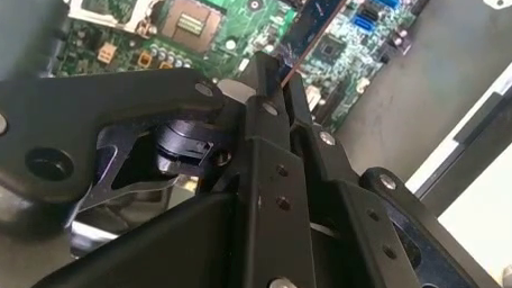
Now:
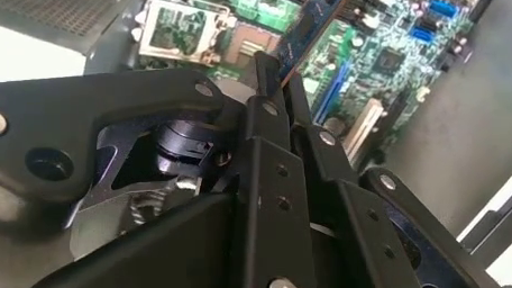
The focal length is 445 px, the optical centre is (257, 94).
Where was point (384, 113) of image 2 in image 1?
[322, 101]
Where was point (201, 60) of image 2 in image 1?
[136, 30]
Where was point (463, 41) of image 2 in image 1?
[403, 33]
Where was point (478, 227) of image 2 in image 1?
hidden
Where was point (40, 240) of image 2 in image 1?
on the gripper
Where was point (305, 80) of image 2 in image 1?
[244, 60]
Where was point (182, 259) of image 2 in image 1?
on the gripper
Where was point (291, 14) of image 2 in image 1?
out of view
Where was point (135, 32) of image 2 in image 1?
out of view
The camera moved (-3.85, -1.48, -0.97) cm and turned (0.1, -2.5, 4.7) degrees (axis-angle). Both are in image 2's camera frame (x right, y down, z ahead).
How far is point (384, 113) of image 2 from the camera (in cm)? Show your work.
Same point in image 1: (322, 101)
Lens distortion: small
With the camera's turn undone = (322, 101) rotated by (-0.1, 2.5, -4.7) degrees = (342, 96)
Parallax in x = 342 - 384 = -42 px
Pixels from centre = 342 - 257 = 85 px
Depth = (focal length * move right - pixels from centre * move ahead) / parallax = (445 * (-3.85) - 85 * (-0.97)) / (-42) = (-1713.25 - (-82.45)) / (-42) = -1630.8 / (-42) = 38.8 cm
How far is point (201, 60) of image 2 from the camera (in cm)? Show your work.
Same point in image 1: (136, 30)
Lens distortion: small
With the camera's turn undone = (136, 30) rotated by (-0.1, 2.5, -4.7) degrees = (152, 41)
Parallax in x = 152 - 201 = -49 px
Pixels from centre = 152 - 257 = -105 px
Depth = (focal length * move right - pixels from centre * move ahead) / parallax = (445 * (-3.85) - (-105) * (-0.97)) / (-49) = (-1713.25 - 101.85) / (-49) = -1815.1 / (-49) = 37.0 cm
